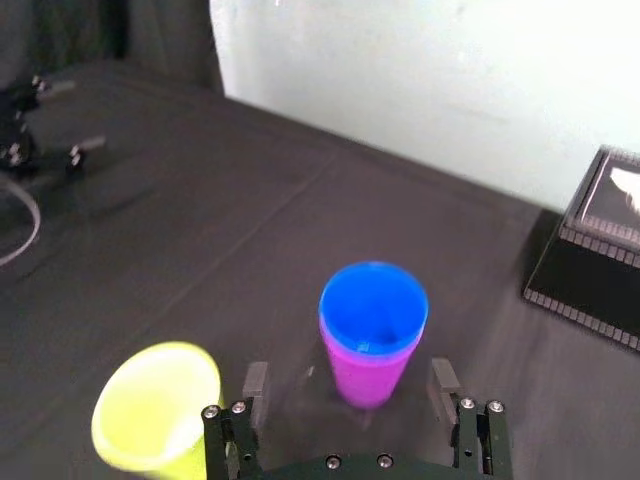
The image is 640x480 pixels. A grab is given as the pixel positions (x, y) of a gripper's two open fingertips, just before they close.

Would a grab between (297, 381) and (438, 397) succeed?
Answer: No

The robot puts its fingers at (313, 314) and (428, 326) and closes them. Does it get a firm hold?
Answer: Yes

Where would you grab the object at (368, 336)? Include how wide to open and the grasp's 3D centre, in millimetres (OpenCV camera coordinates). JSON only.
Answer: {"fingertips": [[305, 321], [436, 342]], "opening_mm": 85, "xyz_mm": [30, 56, 257]}

